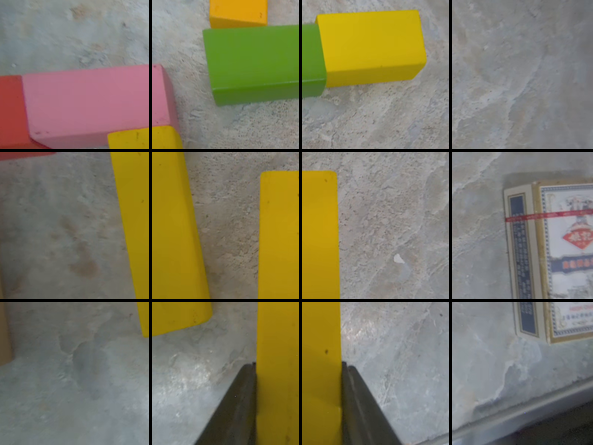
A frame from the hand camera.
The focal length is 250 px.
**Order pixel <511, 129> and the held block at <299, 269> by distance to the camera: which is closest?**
The held block at <299, 269>

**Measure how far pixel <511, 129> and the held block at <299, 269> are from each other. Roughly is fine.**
Around 0.17 meters

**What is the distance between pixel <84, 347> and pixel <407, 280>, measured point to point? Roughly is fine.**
Around 0.18 meters

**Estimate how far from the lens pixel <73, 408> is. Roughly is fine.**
Around 0.12 meters

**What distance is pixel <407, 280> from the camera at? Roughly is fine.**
Around 0.15 meters

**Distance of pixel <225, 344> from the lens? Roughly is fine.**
Around 0.14 meters

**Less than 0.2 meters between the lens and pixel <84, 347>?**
Yes

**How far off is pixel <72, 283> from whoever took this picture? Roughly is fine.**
Around 0.13 meters

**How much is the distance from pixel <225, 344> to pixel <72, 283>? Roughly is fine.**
Around 0.08 meters

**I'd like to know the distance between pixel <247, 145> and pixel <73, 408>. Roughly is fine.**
Around 0.15 meters

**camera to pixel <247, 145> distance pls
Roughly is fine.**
Around 0.14 meters

